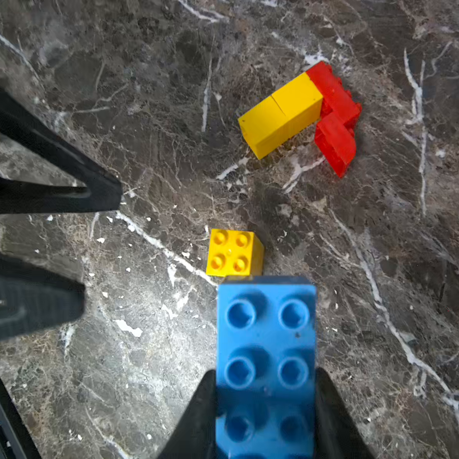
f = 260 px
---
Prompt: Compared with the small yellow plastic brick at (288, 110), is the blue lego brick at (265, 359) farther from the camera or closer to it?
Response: closer

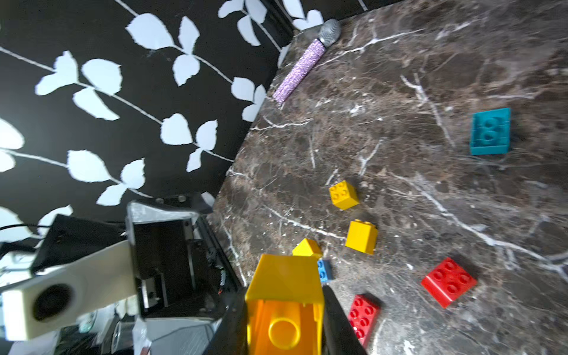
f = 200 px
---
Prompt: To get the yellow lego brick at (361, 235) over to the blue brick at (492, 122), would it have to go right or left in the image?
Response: right

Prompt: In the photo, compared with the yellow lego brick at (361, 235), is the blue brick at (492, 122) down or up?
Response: up

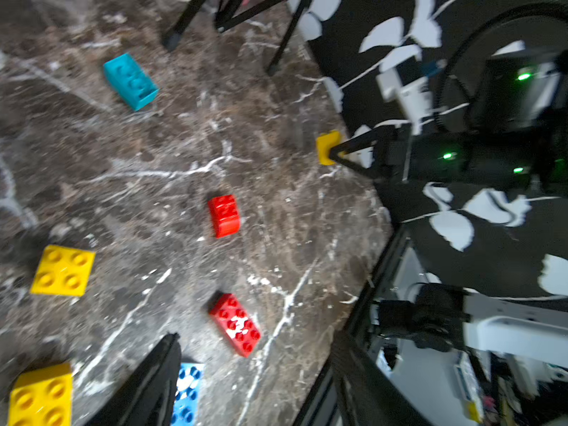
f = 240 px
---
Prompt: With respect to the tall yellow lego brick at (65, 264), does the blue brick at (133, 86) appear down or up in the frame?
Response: up

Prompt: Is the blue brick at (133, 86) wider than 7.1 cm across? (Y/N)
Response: N

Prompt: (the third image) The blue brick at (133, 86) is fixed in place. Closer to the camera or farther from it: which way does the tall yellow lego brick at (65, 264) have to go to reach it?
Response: farther

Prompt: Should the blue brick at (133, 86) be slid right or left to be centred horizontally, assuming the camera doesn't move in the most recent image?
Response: right

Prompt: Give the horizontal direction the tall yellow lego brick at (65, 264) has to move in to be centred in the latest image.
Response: right

